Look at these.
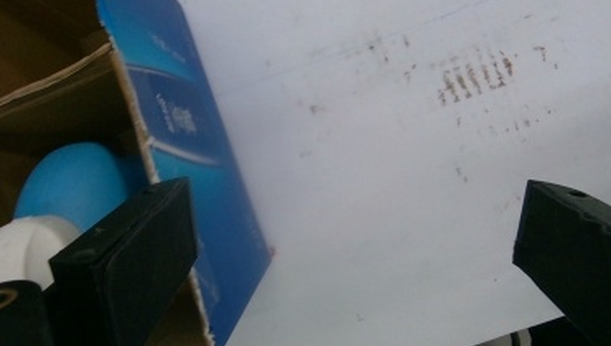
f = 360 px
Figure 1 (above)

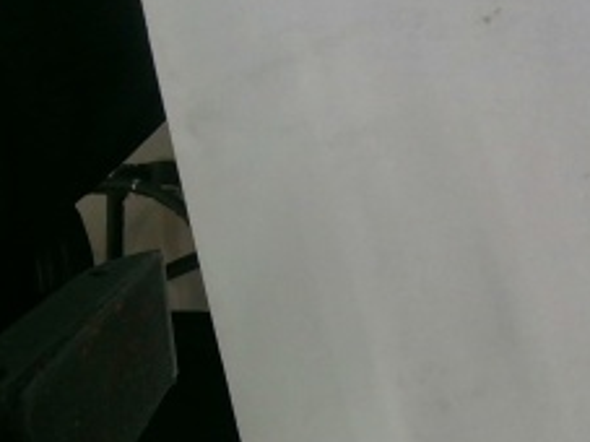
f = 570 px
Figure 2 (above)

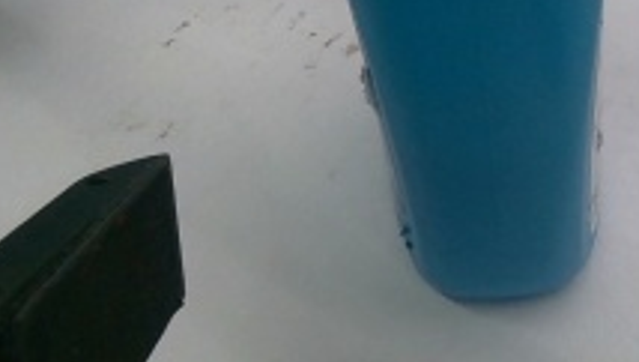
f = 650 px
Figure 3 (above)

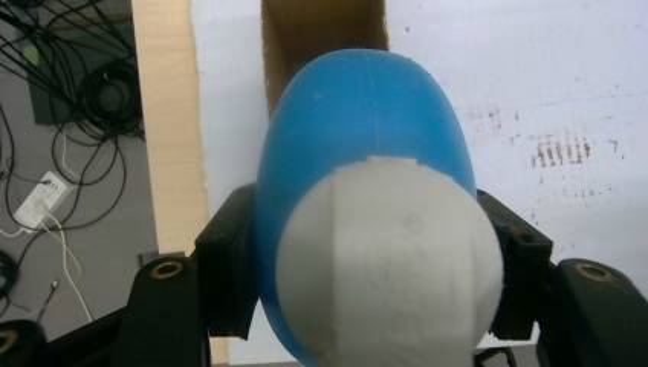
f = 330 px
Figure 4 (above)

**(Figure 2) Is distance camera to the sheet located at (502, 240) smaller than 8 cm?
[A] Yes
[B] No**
[B] No

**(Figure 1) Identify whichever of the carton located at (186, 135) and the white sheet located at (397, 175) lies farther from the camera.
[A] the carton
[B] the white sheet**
[B] the white sheet

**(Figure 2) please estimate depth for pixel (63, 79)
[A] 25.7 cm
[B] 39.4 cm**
[B] 39.4 cm

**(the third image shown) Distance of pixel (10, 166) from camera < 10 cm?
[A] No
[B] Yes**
[A] No

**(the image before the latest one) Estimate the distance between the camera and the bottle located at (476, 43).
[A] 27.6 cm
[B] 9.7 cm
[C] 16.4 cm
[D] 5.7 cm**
[B] 9.7 cm

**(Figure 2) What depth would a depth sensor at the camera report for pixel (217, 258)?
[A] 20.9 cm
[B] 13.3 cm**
[A] 20.9 cm

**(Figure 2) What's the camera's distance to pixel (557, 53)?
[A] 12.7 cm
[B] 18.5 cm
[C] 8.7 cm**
[B] 18.5 cm

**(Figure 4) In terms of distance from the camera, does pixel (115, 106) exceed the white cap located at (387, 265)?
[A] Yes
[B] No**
[A] Yes

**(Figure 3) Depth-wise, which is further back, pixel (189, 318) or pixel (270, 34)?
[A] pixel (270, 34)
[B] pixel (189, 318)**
[A] pixel (270, 34)

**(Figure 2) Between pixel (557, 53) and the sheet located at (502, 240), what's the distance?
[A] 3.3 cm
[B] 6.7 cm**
[B] 6.7 cm

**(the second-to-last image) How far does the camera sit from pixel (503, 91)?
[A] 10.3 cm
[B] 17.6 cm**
[A] 10.3 cm

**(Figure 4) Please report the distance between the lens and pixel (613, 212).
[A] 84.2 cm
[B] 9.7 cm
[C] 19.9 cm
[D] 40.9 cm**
[D] 40.9 cm

